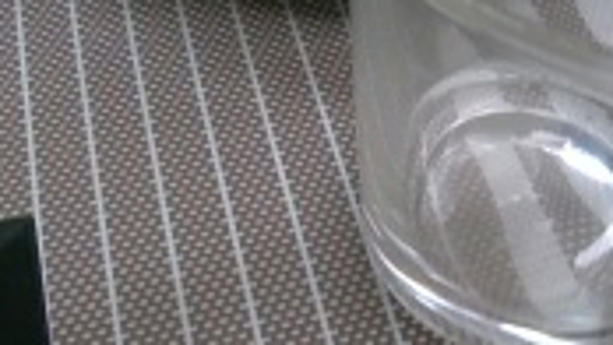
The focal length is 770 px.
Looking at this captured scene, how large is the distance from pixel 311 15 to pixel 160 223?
66 mm

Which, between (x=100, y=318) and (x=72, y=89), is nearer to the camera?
(x=100, y=318)

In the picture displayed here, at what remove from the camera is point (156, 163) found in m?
0.168

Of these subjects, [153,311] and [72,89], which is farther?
[72,89]

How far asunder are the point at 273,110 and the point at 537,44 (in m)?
0.106

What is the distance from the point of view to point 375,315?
0.146 meters

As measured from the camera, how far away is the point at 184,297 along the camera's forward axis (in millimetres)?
150

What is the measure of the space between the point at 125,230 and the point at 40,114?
0.123ft

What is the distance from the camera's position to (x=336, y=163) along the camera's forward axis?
167 mm

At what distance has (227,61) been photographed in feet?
0.603

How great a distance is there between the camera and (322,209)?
0.526 ft

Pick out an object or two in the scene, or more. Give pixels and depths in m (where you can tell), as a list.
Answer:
- grey striped placemat (135, 332): 0.146 m
- clear drinking glass (590, 135)

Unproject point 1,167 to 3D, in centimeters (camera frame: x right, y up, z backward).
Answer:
(-6.5, 0.1, -16.9)

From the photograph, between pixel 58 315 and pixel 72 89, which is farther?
pixel 72 89

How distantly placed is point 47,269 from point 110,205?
0.018 meters

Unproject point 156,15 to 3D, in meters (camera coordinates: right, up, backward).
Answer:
(-0.036, 0.038, -0.192)

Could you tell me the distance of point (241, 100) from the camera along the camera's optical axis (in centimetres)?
17.7

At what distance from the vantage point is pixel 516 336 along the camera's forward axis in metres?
0.129
